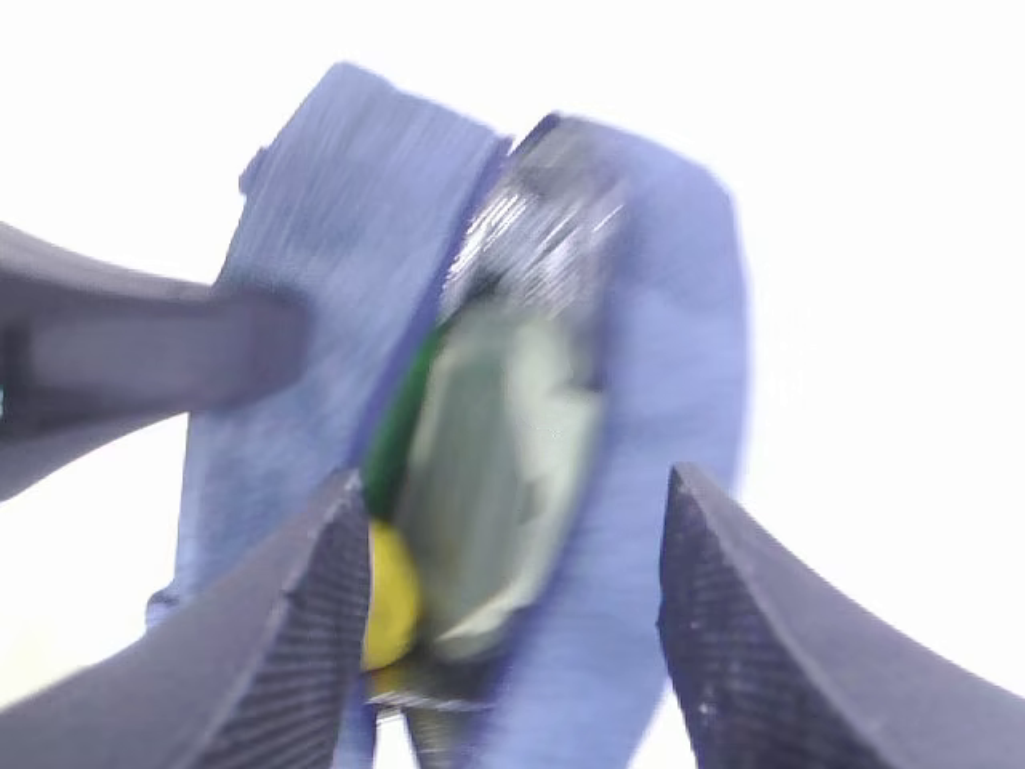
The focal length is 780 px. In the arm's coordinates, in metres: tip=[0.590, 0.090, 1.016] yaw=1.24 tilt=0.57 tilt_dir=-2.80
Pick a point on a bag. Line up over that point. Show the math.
Bag: pixel (659, 321)
Going straight down, the gripper lands at: (566, 488)
Offset right in the image ≈ 0.018 m
Offset up in the image ≈ 0.031 m
Image right, in the arm's axes = (cos(yaw), sin(yaw)) = (cos(1.24), sin(1.24)) = (0.325, 0.946)
Image up, in the arm's axes = (-sin(yaw), cos(yaw)) = (-0.946, 0.325)
Move = offset right × image right + offset up × image up = 0.018 × (0.325, 0.946) + 0.031 × (-0.946, 0.325) = (-0.023, 0.027) m
Goal = tip + move = (0.590, 0.090) + (-0.023, 0.027) = (0.567, 0.117) m
Length of the move = √((-0.023)² + 0.027²) = 0.035 m
Lined up already (within 0.02 m)? 0.035 ≥ 0.02, so no
